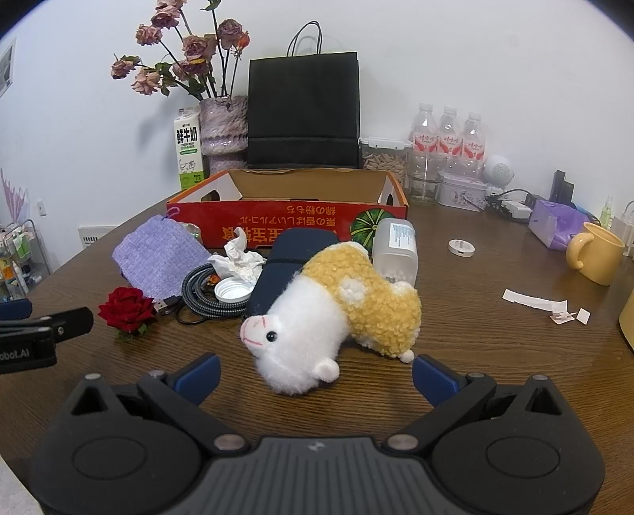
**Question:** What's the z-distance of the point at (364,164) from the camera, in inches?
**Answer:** 24.0

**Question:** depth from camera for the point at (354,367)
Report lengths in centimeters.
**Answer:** 22.4

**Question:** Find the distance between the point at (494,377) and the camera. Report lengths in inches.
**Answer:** 8.1

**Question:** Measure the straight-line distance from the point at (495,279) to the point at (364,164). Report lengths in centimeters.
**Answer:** 40.0

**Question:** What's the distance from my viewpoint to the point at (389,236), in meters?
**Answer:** 0.276

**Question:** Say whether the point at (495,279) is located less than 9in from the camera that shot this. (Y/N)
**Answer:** N.

